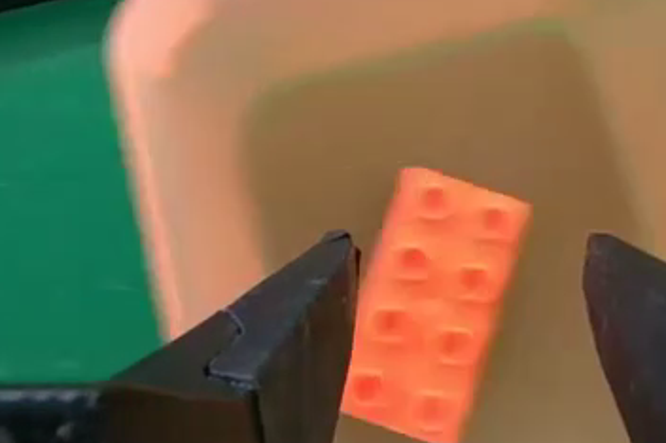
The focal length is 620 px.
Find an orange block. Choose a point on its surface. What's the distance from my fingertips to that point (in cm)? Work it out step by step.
Where the fingertips would meet: at (474, 259), depth ≈ 11.0 cm
Orange block: at (443, 258), depth ≈ 16.3 cm
Ahead = object depth − fingertip depth = 16.3 − 11.0 = 5.3 cm
Right of the fingertips ≈ -0.3 cm
Down from the fingertips ≈ 0.9 cm
Total distance = √(ahead² + right² + down²) = √(5.3² + (-0.3)² + 0.9²) = 5.4 cm
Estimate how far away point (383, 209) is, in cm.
18.8
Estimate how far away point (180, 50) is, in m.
0.146
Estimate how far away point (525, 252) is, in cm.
18.7
